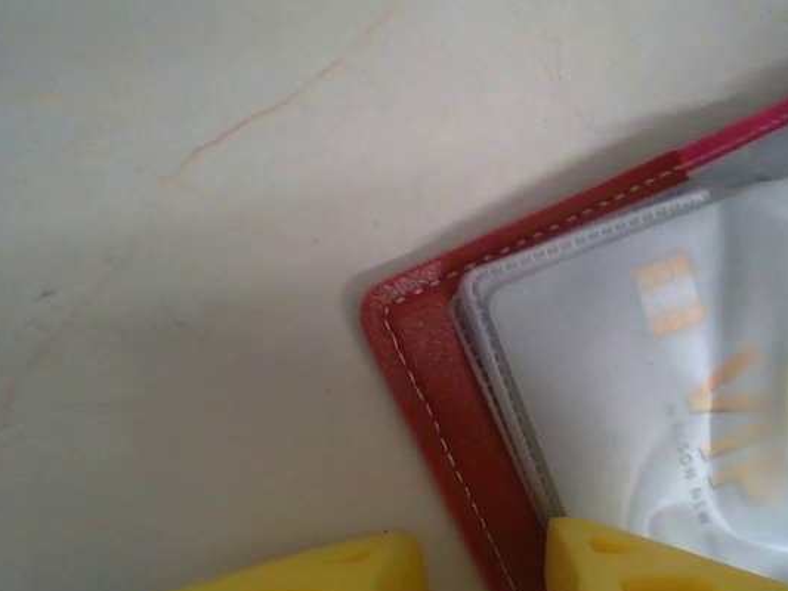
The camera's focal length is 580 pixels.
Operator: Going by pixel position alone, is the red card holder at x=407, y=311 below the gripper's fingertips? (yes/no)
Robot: No.
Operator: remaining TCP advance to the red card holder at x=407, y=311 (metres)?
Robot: 0.010 m.
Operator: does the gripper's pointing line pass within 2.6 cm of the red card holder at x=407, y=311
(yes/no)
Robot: No.
